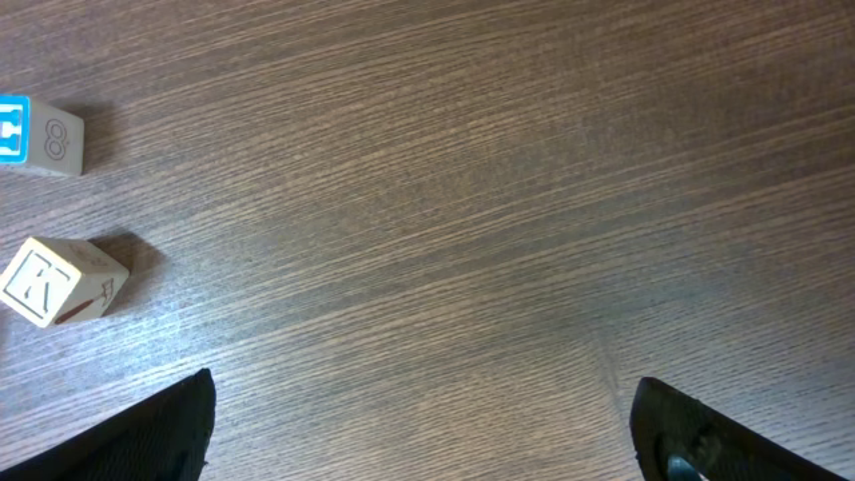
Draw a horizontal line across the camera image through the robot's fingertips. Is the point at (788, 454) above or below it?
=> below
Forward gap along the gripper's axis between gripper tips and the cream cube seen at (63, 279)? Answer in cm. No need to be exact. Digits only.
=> 9
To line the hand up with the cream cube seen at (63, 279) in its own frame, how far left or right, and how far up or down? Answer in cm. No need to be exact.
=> left 16, down 2
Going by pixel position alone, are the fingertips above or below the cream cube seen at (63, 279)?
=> below
